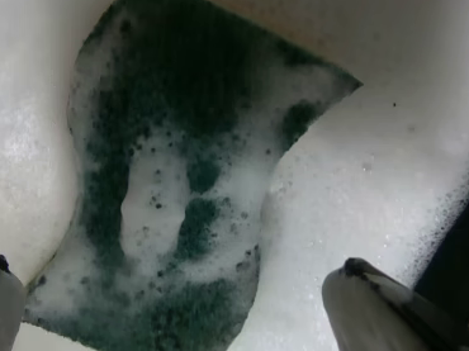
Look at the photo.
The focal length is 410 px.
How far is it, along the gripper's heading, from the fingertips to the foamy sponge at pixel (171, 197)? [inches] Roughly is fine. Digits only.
1
